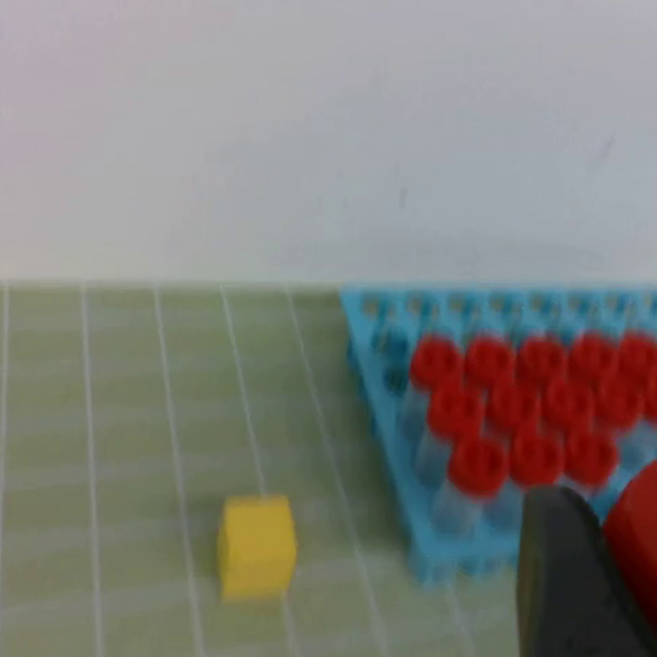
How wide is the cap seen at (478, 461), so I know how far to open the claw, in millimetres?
30 millimetres
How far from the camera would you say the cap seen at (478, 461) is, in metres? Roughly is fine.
0.43 metres
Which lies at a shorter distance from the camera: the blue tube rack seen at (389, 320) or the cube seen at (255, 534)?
The cube
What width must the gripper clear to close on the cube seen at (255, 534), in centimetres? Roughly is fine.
5 centimetres
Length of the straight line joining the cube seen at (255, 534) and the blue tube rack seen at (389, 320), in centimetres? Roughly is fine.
19 centimetres
